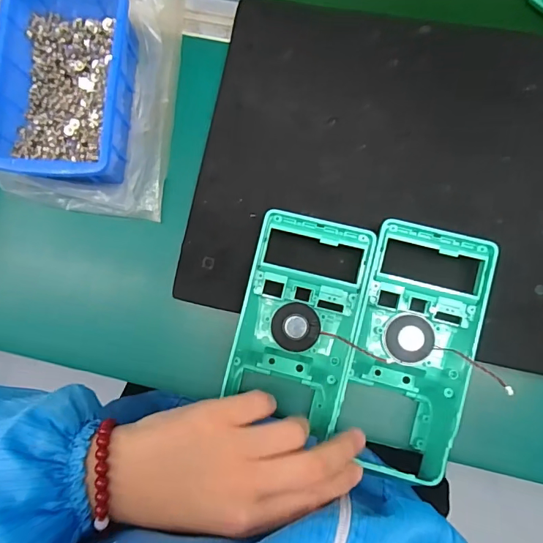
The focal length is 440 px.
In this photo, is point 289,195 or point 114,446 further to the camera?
point 289,195

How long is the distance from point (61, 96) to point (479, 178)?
1.124 feet

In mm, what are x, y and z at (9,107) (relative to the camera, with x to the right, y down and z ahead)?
(-209, -131, 346)

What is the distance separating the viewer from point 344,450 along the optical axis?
266 mm

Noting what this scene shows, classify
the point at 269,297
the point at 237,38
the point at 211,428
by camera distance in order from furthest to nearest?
the point at 237,38, the point at 269,297, the point at 211,428

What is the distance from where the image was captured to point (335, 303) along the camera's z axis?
311 millimetres

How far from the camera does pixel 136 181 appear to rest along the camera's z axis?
36.3 centimetres

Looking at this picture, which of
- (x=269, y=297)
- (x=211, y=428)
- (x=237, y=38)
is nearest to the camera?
(x=211, y=428)

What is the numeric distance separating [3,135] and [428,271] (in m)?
0.339

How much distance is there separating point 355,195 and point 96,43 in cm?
24.7

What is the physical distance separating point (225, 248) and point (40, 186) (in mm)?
166

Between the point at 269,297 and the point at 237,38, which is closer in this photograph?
the point at 269,297

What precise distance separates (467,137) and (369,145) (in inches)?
2.93

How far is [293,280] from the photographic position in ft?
1.029

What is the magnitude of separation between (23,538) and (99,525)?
42 millimetres

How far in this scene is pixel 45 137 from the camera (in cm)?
35.2

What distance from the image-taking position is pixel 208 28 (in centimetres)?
39.0

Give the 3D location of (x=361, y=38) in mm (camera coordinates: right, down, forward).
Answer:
(68, -176, 341)

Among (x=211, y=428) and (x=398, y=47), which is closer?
(x=211, y=428)

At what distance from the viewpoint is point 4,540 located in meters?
0.211

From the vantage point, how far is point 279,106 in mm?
346

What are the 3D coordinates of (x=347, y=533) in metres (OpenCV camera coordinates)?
(0.042, 0.144, 0.237)

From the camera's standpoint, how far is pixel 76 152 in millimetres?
356
